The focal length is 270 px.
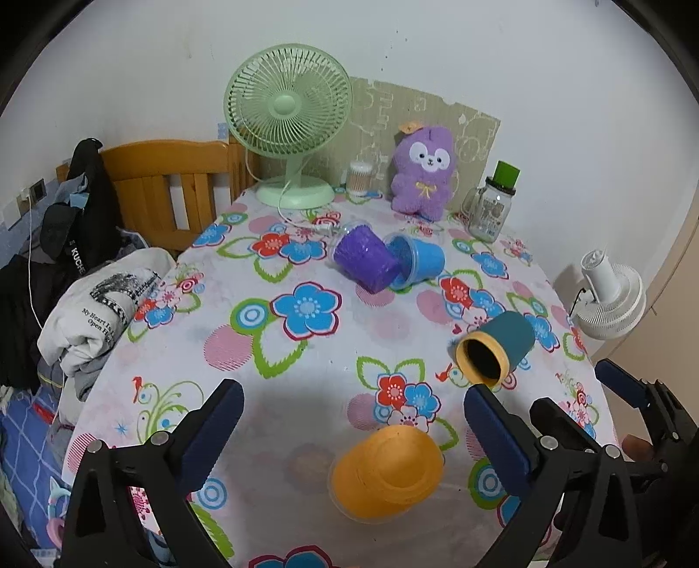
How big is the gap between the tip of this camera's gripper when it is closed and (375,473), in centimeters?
6.3

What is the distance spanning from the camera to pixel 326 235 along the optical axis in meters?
0.447

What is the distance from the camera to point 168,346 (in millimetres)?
246

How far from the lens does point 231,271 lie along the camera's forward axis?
13.74 inches

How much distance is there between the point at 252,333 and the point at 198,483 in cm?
23.0

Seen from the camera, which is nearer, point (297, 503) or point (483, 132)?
point (297, 503)

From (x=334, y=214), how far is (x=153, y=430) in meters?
0.468

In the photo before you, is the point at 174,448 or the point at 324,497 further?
the point at 324,497

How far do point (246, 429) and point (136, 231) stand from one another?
895mm

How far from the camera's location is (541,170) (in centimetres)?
52.7

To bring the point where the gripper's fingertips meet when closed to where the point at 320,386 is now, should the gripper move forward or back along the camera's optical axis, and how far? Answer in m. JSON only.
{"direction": "forward", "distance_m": 0.121}

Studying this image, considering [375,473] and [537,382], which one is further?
[537,382]

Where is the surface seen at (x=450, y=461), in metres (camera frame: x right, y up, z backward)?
(0.093, -0.148, -0.210)

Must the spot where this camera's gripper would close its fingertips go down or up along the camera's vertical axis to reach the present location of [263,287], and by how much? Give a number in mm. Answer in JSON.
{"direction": "up", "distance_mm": 57}

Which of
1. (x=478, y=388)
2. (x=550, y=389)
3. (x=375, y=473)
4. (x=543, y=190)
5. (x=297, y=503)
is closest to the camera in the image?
(x=478, y=388)

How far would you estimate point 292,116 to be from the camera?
0.344 metres

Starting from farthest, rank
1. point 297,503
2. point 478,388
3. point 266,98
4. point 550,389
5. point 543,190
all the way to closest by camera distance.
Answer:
point 543,190 > point 266,98 > point 550,389 > point 297,503 > point 478,388

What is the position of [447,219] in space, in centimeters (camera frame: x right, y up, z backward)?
(22.8, 20.2, -59.4)

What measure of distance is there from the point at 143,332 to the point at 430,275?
0.390 metres

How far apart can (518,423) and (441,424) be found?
0.601 feet

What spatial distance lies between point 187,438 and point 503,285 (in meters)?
0.499

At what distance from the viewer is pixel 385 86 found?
452 millimetres

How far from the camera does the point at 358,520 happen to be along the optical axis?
16.3 centimetres

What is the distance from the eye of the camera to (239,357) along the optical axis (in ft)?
0.847

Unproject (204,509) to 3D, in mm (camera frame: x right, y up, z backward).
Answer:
(-119, -166, -144)

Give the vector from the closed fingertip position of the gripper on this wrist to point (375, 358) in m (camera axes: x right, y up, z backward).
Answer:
(0.025, -0.024, -0.154)

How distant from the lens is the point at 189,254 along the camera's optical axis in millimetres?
360
